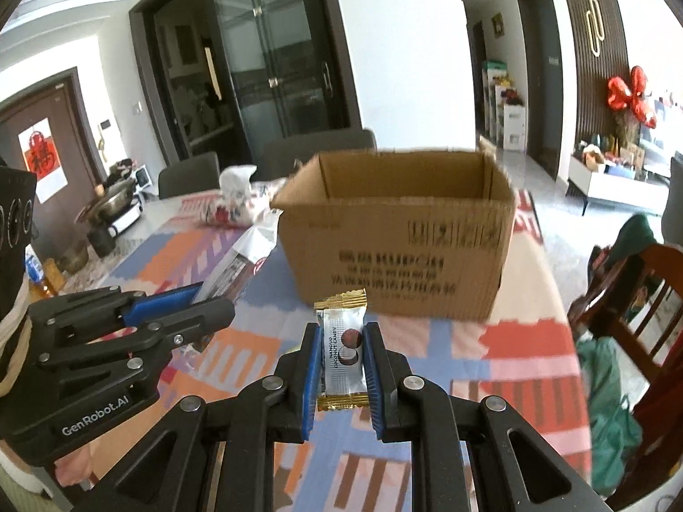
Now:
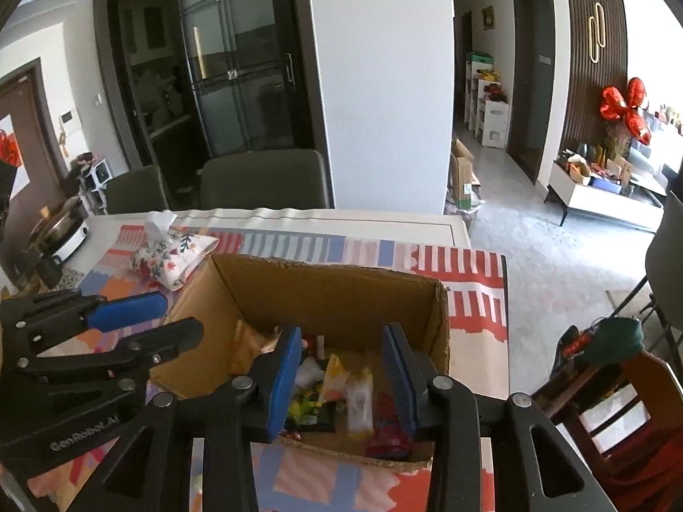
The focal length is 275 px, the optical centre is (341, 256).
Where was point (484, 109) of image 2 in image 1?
[502, 114]
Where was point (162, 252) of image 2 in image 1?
[241, 197]
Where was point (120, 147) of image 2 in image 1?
[162, 153]
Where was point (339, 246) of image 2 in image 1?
hidden
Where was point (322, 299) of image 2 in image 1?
[405, 180]
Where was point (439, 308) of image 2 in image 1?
[489, 164]
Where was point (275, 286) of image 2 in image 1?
[370, 174]
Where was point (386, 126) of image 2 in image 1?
[417, 124]
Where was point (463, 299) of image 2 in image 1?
hidden
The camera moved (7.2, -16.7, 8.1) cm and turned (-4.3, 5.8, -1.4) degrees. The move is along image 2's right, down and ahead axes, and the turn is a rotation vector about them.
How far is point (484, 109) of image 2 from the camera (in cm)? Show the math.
Match in image 1: (502, 114)
Lens distortion: too large to triangulate
Depth ≈ 267.4 cm
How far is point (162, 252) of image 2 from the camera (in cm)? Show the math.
Match in image 1: (241, 197)
Lens distortion: too large to triangulate
Depth ≈ 43.9 cm
